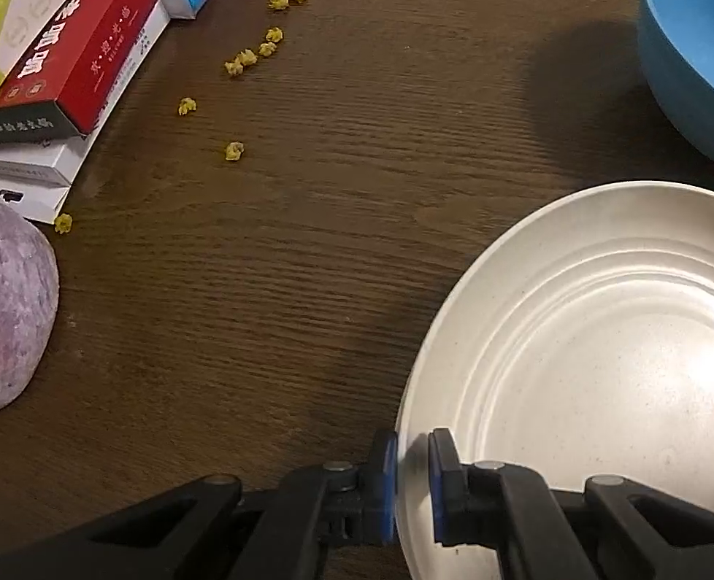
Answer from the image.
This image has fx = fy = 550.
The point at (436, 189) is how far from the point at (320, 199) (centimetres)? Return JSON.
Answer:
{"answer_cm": 5.6}
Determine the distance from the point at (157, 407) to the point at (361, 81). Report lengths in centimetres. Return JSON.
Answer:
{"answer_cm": 19.5}
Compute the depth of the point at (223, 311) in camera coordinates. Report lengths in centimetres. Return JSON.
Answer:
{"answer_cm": 24.4}
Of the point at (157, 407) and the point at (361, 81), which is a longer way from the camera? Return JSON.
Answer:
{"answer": "point at (361, 81)"}
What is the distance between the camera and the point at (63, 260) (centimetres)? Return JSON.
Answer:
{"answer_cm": 26.6}
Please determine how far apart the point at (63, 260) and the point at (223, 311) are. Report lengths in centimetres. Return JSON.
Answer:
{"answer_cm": 10.5}
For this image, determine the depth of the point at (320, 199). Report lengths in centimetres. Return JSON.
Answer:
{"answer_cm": 25.8}
